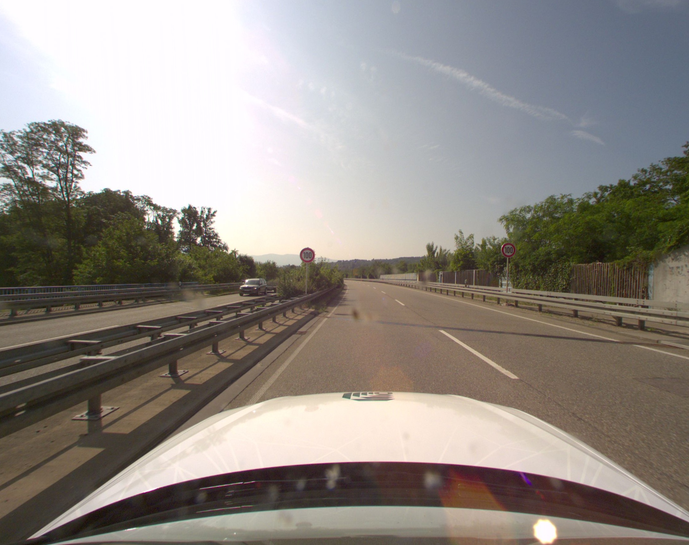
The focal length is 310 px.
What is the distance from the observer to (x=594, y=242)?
1495cm

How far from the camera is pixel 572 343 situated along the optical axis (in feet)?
21.9

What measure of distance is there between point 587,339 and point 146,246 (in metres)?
29.0

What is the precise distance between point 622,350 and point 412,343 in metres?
4.23

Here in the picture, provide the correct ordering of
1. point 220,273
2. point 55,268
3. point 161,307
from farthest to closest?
point 55,268, point 220,273, point 161,307

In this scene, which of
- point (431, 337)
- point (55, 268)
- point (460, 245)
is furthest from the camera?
point (55, 268)

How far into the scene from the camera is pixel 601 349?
604 cm

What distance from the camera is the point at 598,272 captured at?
500 inches

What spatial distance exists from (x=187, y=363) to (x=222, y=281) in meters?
34.4

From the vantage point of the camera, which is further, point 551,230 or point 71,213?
point 71,213

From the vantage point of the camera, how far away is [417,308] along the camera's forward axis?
49.2ft

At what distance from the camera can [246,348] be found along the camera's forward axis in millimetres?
6614

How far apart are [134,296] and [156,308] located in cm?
219

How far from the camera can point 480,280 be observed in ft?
84.2

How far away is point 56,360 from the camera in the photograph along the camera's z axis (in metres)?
4.15

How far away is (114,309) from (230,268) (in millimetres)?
23553

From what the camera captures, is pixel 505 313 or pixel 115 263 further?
pixel 115 263

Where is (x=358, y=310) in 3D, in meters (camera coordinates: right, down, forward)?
(0.73, 1.83, 15.08)

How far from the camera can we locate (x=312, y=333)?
341 inches

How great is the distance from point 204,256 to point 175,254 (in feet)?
60.5

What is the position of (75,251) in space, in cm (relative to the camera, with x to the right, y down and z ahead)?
(-4221, -324, 5135)

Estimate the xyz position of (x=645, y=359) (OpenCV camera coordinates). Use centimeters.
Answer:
(552, 156, 526)

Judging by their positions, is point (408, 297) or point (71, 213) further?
point (71, 213)
